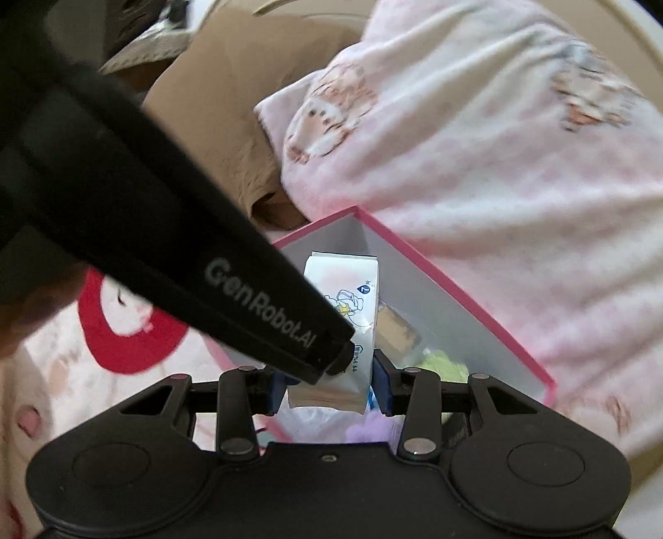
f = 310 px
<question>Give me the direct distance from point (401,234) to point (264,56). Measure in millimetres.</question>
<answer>386</answer>
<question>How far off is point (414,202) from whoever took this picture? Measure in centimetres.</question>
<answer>30</answer>
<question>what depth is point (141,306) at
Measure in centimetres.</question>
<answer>35</answer>
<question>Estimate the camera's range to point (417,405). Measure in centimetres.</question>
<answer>8</answer>
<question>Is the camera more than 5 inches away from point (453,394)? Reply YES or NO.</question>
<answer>NO</answer>
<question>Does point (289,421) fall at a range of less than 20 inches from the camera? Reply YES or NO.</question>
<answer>YES</answer>
